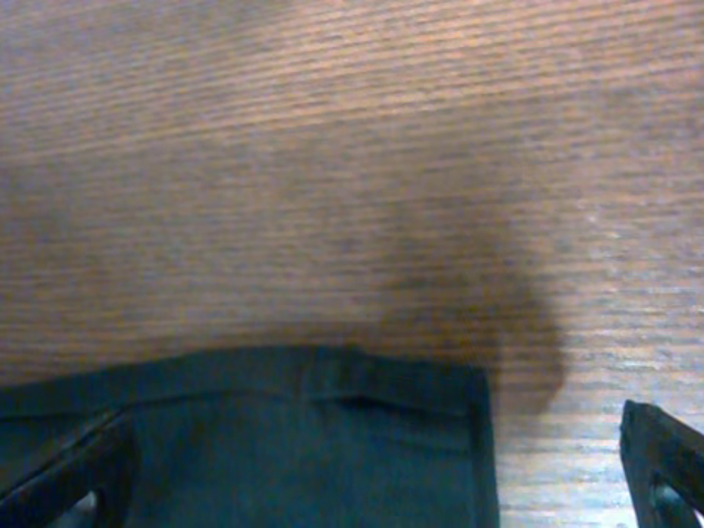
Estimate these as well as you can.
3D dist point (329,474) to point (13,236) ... 126 millimetres
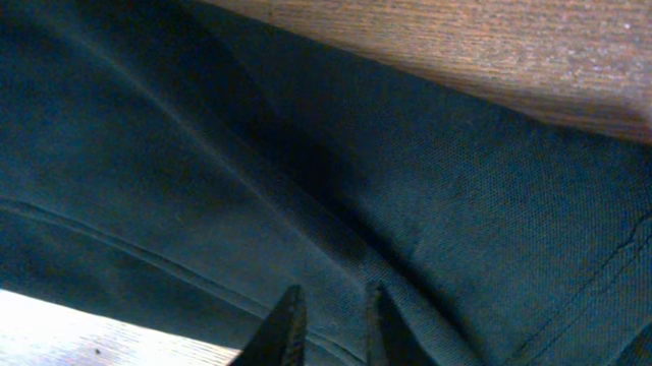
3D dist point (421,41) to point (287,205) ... 86 millimetres
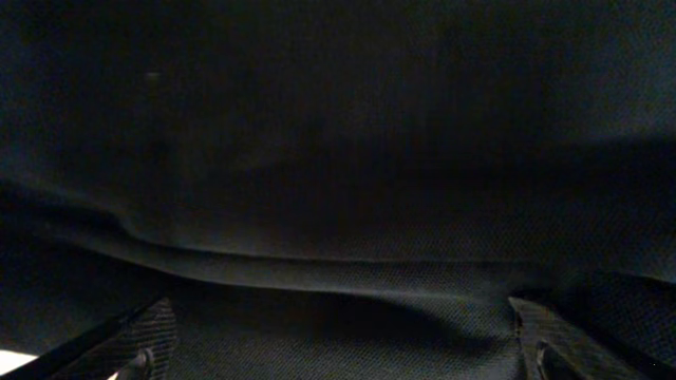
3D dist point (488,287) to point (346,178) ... 51 millimetres
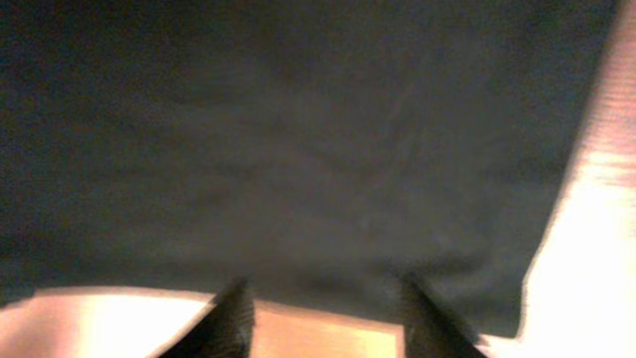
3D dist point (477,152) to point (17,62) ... 253 millimetres
